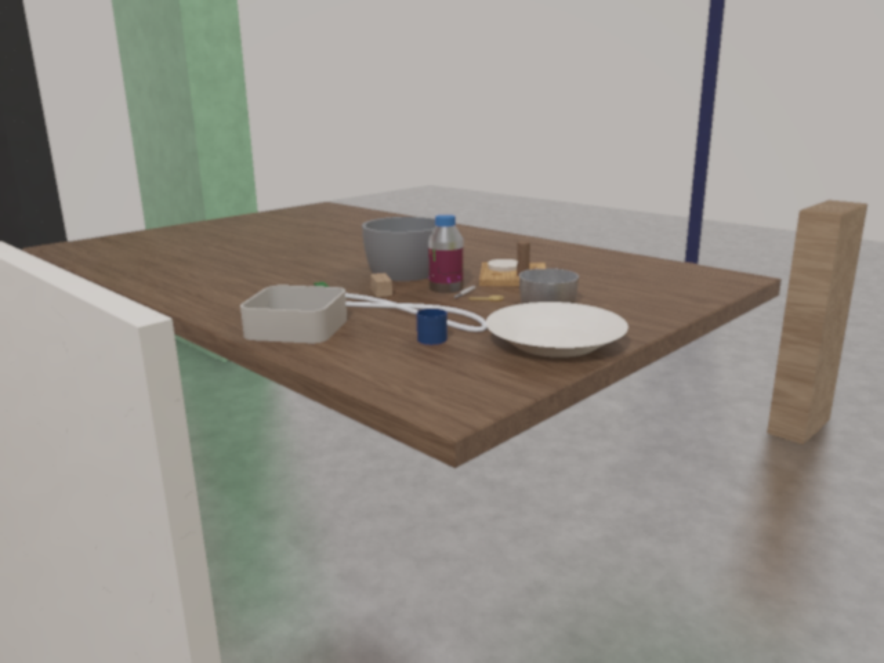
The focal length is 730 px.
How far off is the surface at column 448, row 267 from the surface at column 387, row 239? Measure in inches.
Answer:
5 inches.
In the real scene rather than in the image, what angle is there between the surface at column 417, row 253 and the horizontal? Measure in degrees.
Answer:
83°.
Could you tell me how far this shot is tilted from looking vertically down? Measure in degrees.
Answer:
71°.
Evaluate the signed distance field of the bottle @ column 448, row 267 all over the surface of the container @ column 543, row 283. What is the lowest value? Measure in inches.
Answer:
4 inches.
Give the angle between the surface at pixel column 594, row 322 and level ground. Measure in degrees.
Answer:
32°.
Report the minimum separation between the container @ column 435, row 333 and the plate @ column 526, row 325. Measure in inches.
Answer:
2 inches.
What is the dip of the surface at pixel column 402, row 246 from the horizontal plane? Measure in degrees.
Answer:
86°.
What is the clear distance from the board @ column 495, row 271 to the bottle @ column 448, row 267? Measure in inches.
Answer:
1 inch.
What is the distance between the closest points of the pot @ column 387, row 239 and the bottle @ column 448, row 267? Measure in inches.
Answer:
1 inch.
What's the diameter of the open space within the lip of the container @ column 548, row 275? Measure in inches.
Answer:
3 inches.
